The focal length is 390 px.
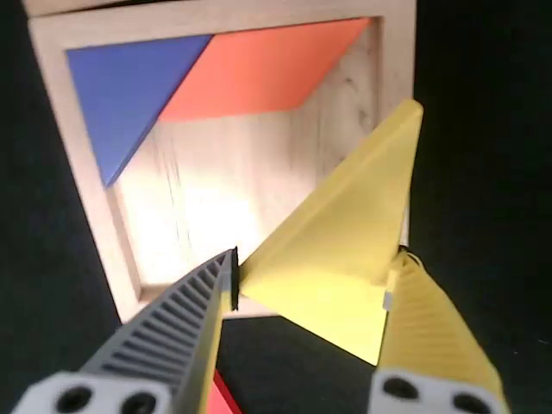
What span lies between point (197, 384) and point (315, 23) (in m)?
0.104

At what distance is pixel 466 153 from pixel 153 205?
0.115 m

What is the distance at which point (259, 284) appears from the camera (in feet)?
0.394

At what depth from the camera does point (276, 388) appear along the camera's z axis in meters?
0.194

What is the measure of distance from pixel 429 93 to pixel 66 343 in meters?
0.187

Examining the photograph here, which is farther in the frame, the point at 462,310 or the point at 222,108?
the point at 462,310

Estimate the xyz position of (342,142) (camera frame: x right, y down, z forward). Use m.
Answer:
(0.026, -0.020, 0.136)

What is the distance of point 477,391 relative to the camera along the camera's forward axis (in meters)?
0.071

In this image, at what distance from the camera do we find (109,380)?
0.239 feet

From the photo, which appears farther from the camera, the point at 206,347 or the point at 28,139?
the point at 28,139

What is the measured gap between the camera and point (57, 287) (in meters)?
0.167

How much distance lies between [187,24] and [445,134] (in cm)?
9.2

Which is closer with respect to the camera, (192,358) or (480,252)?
(192,358)

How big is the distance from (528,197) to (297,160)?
0.088 metres

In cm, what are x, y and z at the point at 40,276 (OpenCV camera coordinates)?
(-9.4, 3.1, 16.4)

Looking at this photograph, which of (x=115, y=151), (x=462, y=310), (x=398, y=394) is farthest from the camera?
(x=462, y=310)

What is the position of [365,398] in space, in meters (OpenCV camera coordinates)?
(0.049, 0.097, 0.196)

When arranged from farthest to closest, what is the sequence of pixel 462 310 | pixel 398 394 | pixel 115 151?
pixel 462 310, pixel 115 151, pixel 398 394

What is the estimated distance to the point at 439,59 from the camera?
126mm

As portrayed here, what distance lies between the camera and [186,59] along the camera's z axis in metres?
0.122

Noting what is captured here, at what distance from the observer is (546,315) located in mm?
171

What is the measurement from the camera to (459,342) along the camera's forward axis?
0.088 meters

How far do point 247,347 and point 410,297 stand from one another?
10.0cm
